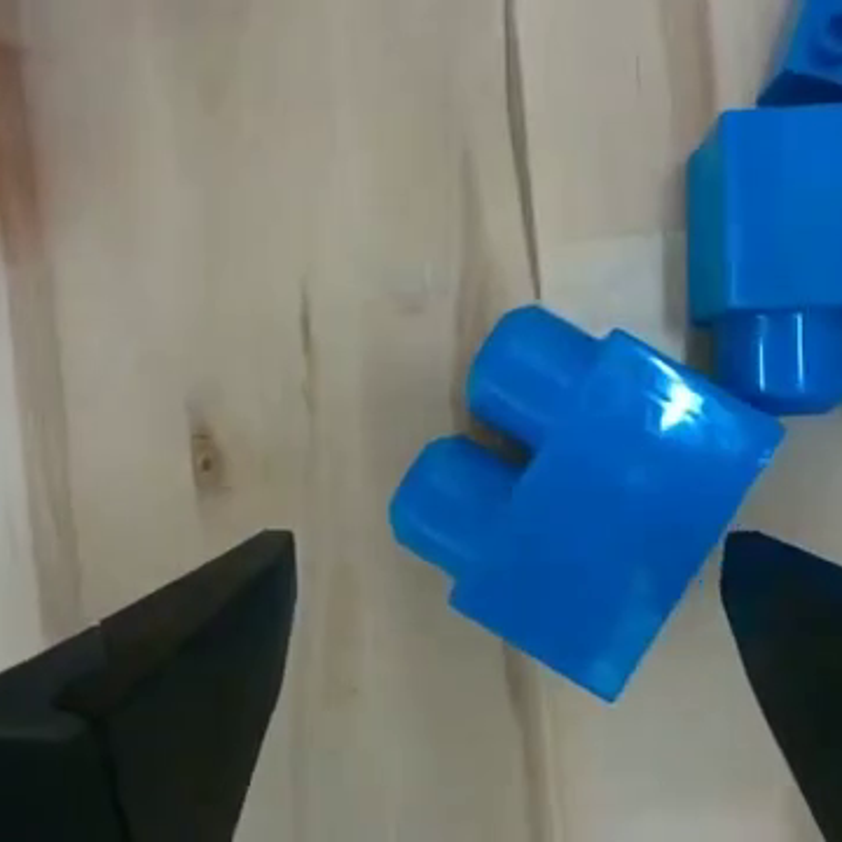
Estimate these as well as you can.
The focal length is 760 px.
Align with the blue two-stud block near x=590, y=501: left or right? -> right
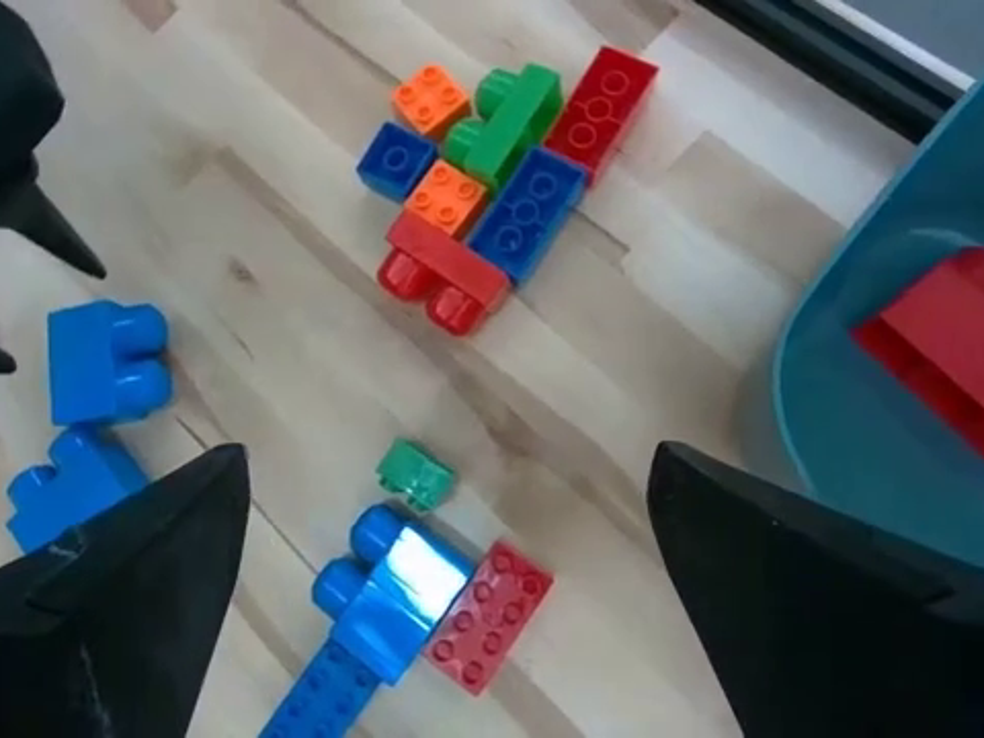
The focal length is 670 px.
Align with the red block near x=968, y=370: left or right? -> right
